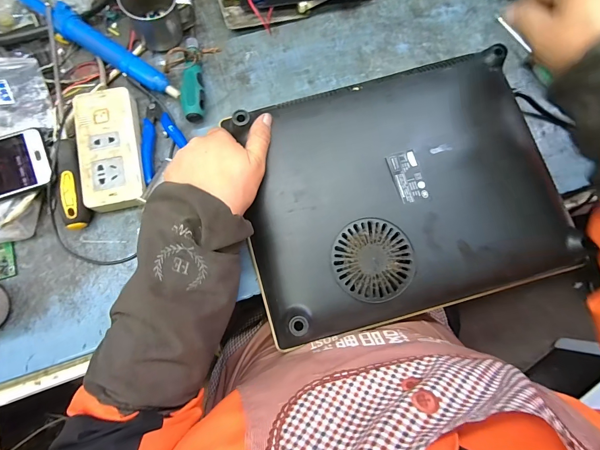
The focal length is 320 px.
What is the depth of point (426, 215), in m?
0.355
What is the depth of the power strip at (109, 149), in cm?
40.5
